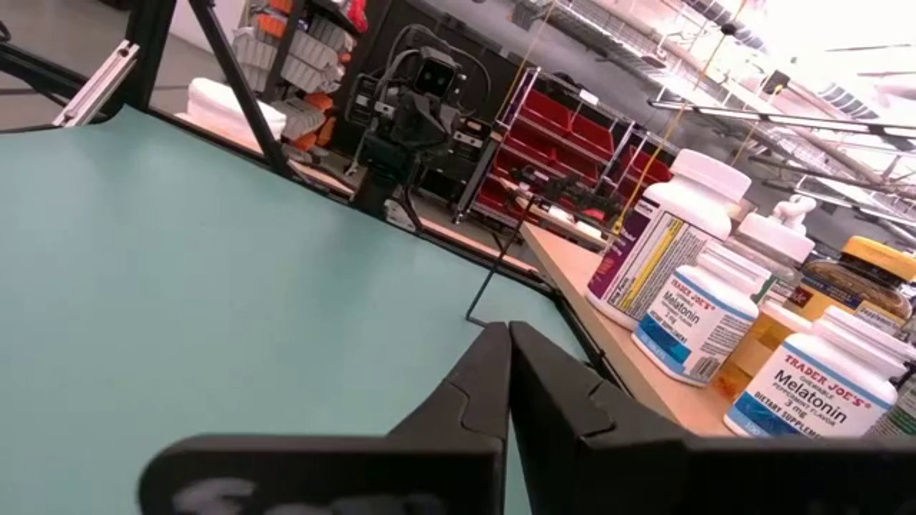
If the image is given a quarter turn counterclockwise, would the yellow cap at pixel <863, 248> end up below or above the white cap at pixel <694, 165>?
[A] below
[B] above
[B]
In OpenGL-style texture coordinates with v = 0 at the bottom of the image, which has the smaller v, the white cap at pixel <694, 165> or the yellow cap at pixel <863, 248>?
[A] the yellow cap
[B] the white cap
[A]
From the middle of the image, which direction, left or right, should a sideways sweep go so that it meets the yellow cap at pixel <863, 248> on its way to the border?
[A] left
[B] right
[B]
